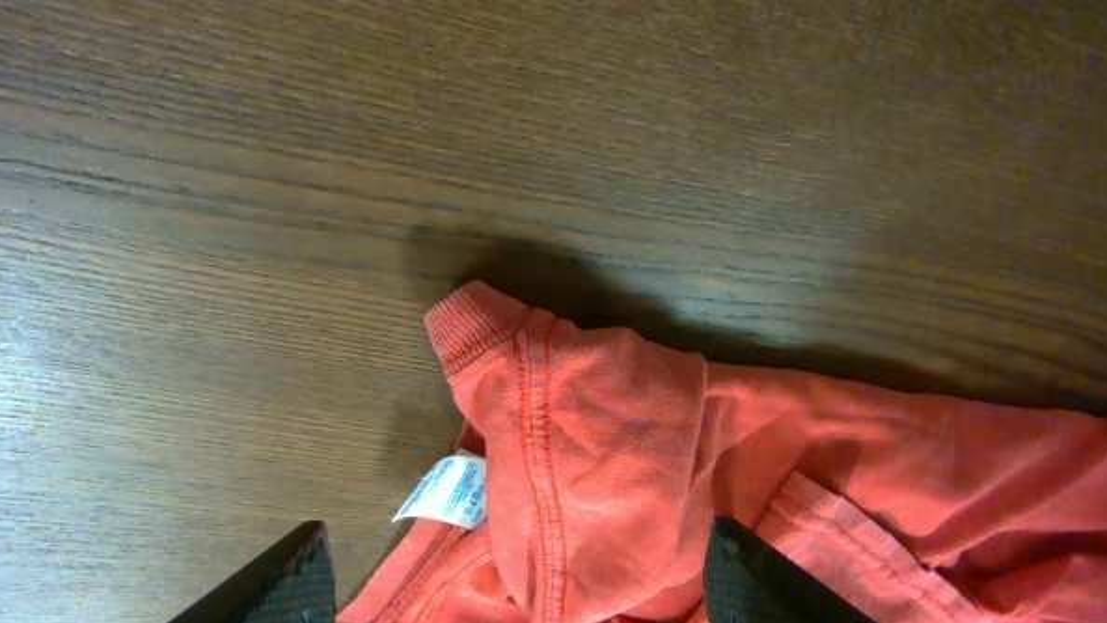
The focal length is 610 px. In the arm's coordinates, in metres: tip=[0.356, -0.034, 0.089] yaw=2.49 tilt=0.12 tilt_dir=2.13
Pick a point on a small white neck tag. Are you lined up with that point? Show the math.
Small white neck tag: at (444, 500)
Going straight down, the gripper lands at: (487, 320)
Offset right in the picture ≈ -0.015 m
Offset up in the picture ≈ -0.072 m
Picture right, in the arm's axes = (cos(yaw), sin(yaw)) = (cos(2.49), sin(2.49)) = (-0.795, 0.606)
Picture up, in the arm's axes = (-sin(yaw), cos(yaw)) = (-0.606, -0.795)
Move = offset right * picture right + offset up * picture up = -0.015 * (-0.795, 0.606) + (-0.072) * (-0.606, -0.795) = (0.056, 0.048) m
New position = tip + move = (0.356, -0.034) + (0.056, 0.048) = (0.412, 0.014) m
Length of the move = sqrt(0.056^2 + 0.048^2) = 0.074 m
Lined up (within 0.02 m)? 0.074 >= 0.02, so no
